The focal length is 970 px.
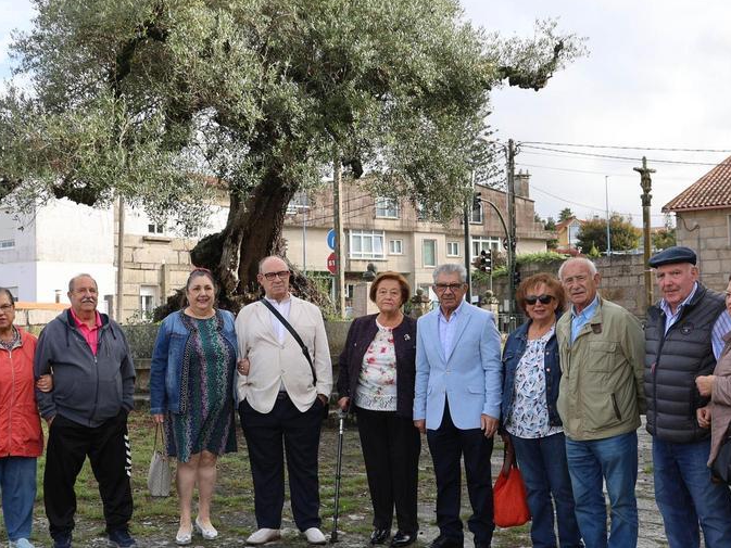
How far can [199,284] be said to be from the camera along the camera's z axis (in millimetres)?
6488

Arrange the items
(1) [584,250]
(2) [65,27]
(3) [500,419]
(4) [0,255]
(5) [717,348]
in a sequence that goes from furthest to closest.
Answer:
(1) [584,250] → (4) [0,255] → (2) [65,27] → (3) [500,419] → (5) [717,348]

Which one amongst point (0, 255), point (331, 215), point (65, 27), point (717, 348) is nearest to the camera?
point (717, 348)

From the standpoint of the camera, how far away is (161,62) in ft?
36.8

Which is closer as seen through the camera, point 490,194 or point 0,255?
point 0,255

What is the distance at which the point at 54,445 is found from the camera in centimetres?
619

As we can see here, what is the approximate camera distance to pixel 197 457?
6.60 m

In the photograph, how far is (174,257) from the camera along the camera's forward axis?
3856cm

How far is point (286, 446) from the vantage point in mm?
6699

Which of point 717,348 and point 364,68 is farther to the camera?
point 364,68

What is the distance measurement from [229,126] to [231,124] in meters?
0.23

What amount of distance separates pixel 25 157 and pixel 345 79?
12.9 feet

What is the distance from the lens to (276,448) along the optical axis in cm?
666

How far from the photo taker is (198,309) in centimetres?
656

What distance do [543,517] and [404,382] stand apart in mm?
1206

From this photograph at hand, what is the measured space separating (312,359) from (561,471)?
6.04 feet

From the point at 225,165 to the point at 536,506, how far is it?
23.5 feet

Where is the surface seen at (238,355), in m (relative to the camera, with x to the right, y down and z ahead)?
(-0.89, 0.57, 6.71)

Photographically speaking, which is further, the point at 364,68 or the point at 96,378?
the point at 364,68

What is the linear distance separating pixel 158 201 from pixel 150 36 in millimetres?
1886

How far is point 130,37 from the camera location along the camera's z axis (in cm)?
1068

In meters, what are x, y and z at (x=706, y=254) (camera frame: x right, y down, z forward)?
(12.74, -0.74, 38.01)

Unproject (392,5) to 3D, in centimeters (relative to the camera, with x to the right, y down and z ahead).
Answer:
(31, -320, 1163)
